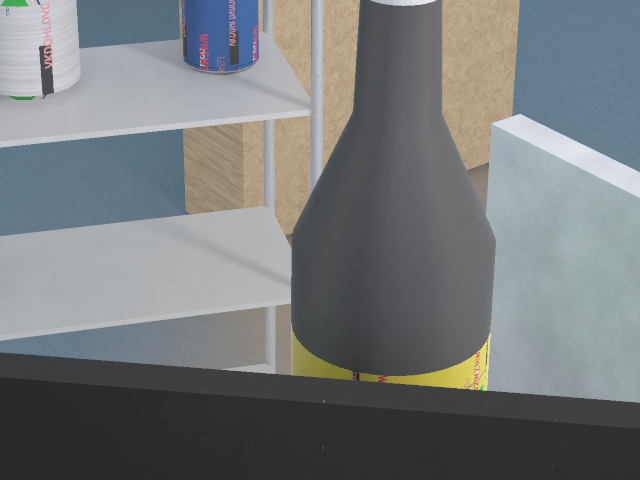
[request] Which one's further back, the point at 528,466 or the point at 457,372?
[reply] the point at 457,372
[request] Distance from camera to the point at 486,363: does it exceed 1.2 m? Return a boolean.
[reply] false
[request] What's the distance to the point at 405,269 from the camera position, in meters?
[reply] 0.629 m
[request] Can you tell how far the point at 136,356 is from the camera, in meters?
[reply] 2.483 m
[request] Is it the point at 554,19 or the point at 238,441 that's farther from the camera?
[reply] the point at 554,19
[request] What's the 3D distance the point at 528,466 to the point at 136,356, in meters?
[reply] 2.003 m
